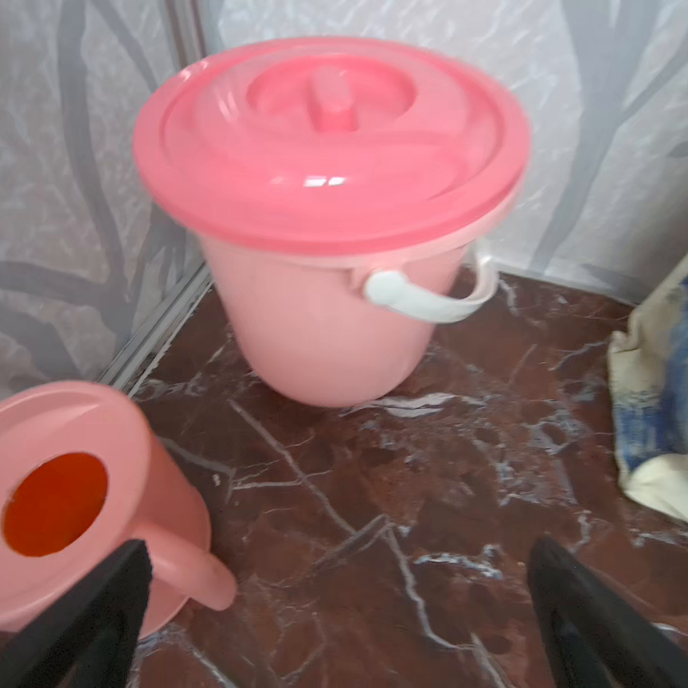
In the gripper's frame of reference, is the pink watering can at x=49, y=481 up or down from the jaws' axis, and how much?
3.9 cm down
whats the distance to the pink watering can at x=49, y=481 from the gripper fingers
14.6 cm
